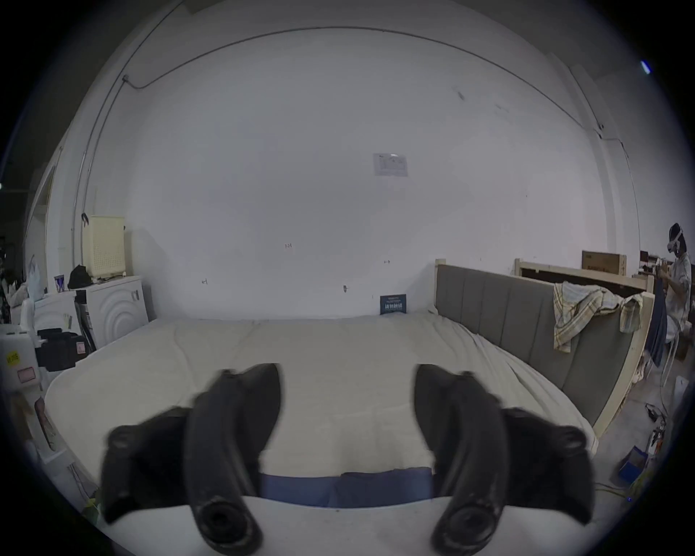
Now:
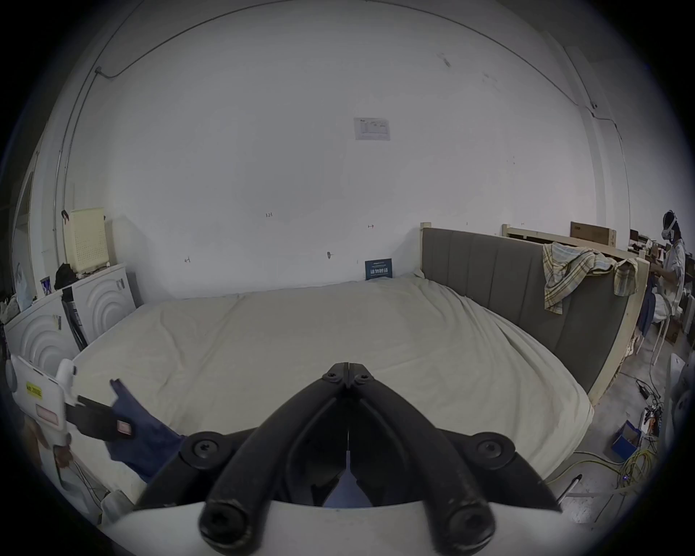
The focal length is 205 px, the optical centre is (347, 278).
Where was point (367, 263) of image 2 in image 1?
[382, 298]
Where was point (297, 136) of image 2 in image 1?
[318, 170]
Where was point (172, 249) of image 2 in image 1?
[190, 269]
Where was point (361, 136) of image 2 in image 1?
[380, 172]
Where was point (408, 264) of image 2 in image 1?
[422, 300]
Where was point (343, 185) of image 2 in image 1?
[361, 220]
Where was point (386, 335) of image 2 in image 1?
[399, 372]
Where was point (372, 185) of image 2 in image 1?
[389, 221]
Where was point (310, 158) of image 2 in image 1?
[330, 192]
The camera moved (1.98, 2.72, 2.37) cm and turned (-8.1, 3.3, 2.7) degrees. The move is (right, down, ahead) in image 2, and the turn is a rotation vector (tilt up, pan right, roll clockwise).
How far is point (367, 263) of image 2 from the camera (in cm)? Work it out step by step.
In image 1: (382, 298)
Lens distortion: small
With the camera's turn undone = (382, 298) rotated by (8.1, -3.3, -2.7) degrees = (370, 268)
Disparity in y = 268 - 263 = 5 px, too small to triangulate
Estimated depth ≈ 129.7 cm
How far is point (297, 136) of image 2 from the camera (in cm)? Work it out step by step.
In image 1: (318, 170)
Lens distortion: too large to triangulate
Estimated depth ≈ 102.8 cm
